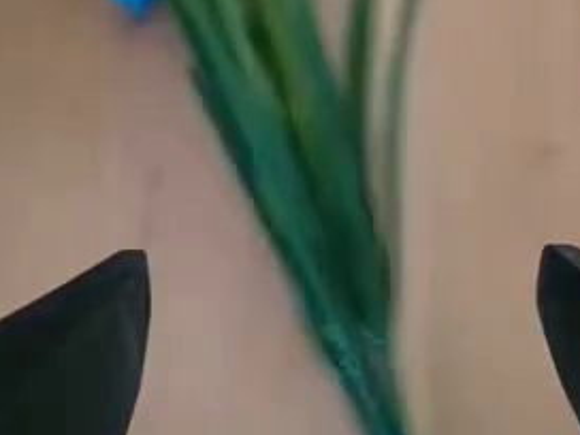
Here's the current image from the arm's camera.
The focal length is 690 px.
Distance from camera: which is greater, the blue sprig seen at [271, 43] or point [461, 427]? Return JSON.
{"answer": "blue sprig seen at [271, 43]"}
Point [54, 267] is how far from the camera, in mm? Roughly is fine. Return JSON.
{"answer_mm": 187}
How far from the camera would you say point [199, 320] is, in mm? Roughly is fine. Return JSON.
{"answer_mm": 179}
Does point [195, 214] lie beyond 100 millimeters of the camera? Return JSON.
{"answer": true}
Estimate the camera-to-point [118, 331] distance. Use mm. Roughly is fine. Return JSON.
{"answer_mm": 92}
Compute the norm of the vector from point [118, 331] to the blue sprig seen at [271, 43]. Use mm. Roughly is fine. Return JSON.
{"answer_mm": 135}
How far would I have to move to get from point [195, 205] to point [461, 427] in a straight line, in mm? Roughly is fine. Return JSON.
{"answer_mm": 89}
